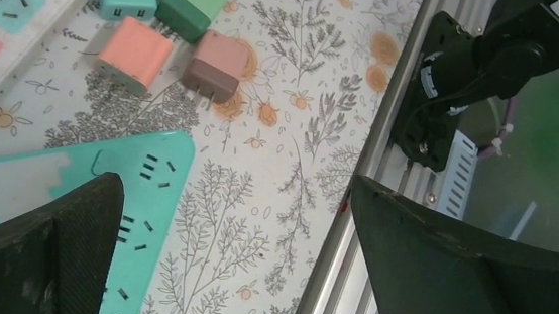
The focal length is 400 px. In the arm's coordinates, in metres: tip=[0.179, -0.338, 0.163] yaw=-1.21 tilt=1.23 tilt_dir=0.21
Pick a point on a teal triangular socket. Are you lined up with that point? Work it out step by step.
Teal triangular socket: at (150, 177)
Going straight down, the gripper lands at: (162, 216)
Offset right in the image ≈ -0.010 m
Offset up in the image ≈ 0.023 m
Image right, in the arm's axes = (cos(yaw), sin(yaw)) = (cos(-1.21), sin(-1.21)) = (0.353, -0.936)
Image up, in the arm's axes = (-sin(yaw), cos(yaw)) = (0.936, 0.353)
Move = offset right × image right + offset up × image up = -0.010 × (0.353, -0.936) + 0.023 × (0.936, 0.353) = (0.018, 0.017) m
Goal = tip + move = (0.179, -0.338) + (0.018, 0.017) = (0.197, -0.321) m
Distance to move = √(0.018² + 0.017²) = 0.025 m
Lined up (within 0.02 m)? 0.025 ≥ 0.02, so no
